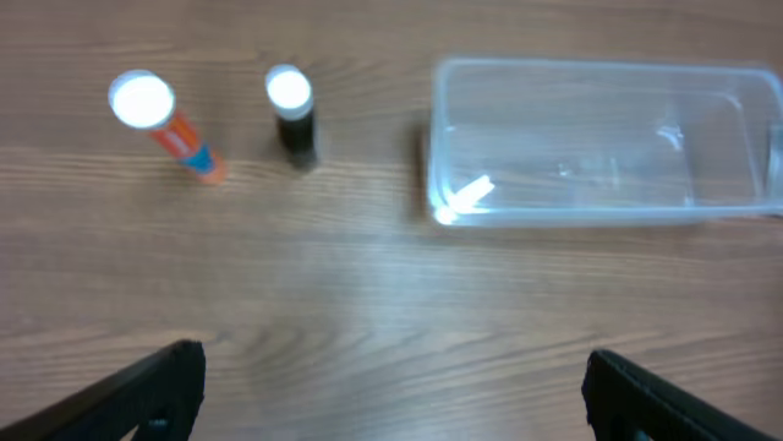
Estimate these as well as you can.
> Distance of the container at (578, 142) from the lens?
43 cm
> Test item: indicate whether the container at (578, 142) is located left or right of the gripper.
right
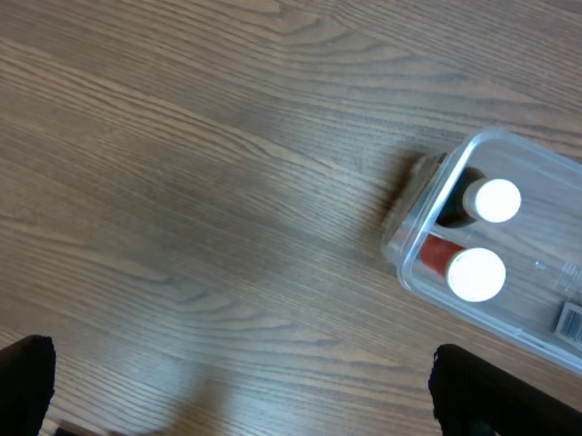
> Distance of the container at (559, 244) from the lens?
38 cm
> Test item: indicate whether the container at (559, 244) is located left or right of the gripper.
right
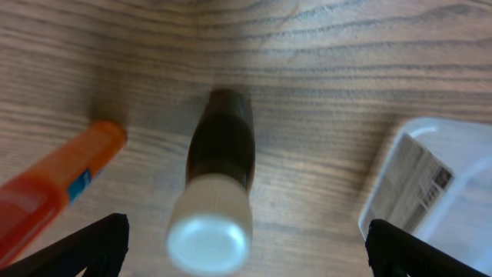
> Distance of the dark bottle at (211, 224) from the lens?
8 cm
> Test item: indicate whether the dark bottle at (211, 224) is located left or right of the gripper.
left
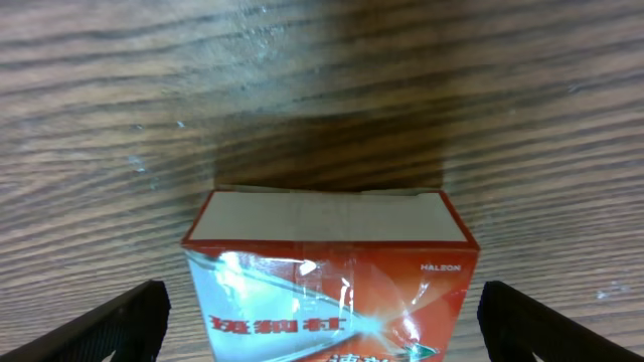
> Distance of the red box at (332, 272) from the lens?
8 cm
